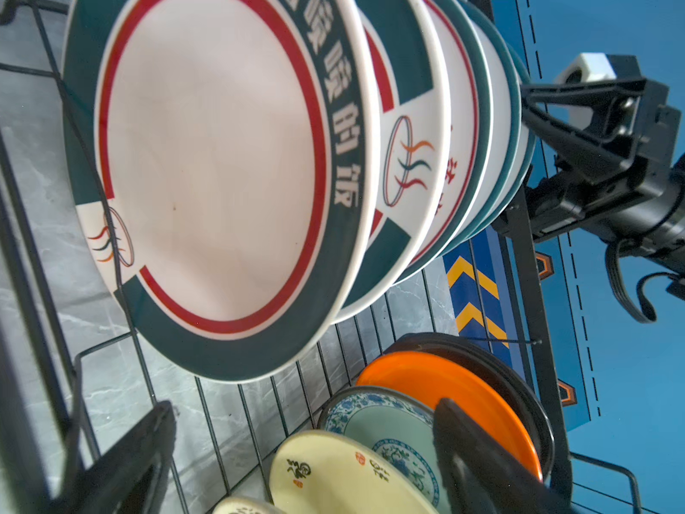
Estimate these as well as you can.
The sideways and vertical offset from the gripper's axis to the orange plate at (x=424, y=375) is 9.5 centimeters to the right and 9.5 centimeters down.
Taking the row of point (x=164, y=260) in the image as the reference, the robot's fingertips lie below it.
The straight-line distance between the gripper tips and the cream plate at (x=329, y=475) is 14.1 centimeters.
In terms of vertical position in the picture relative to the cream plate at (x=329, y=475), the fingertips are further up.
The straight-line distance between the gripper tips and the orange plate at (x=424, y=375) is 16.7 centimeters.
